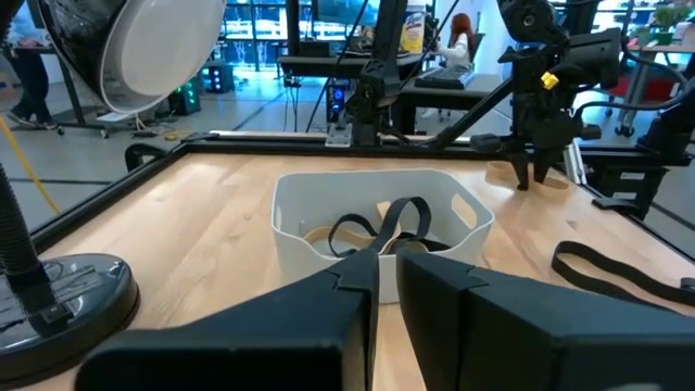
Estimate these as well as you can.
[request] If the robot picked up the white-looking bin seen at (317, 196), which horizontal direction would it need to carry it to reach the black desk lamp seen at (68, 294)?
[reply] left
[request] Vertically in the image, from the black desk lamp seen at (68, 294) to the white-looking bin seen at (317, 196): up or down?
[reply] up
